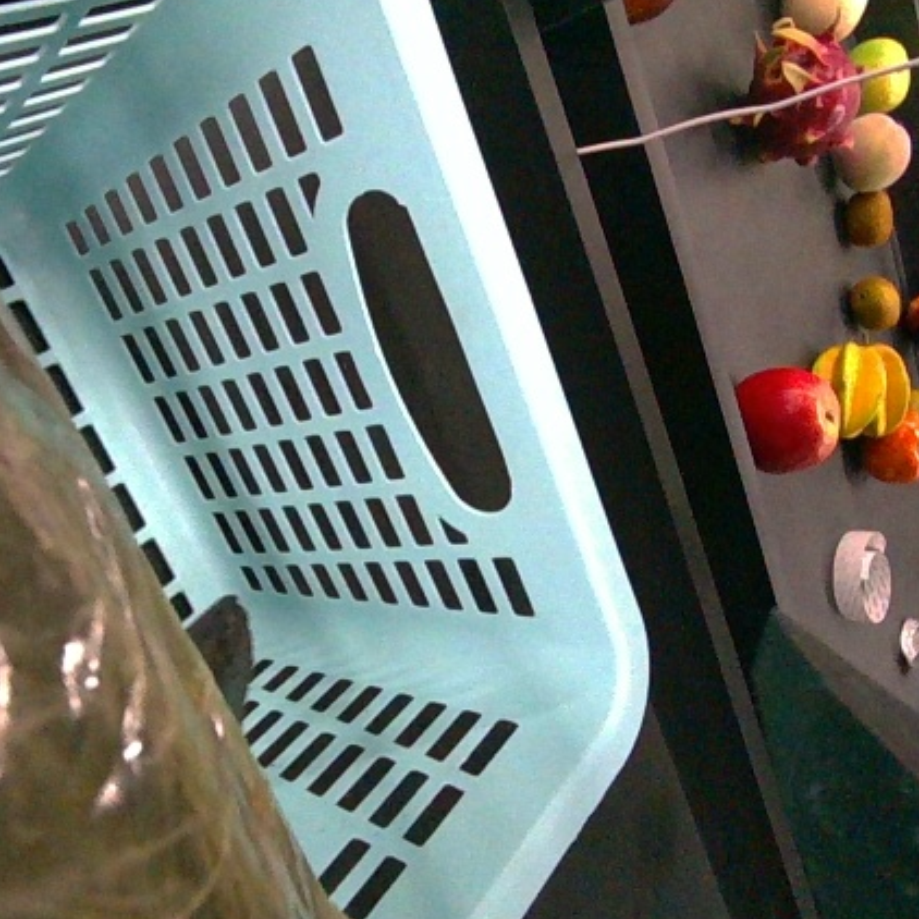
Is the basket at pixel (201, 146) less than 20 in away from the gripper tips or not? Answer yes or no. yes
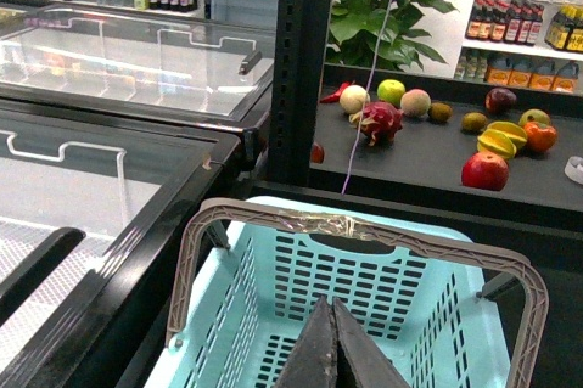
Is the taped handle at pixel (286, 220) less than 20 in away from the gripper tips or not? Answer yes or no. yes
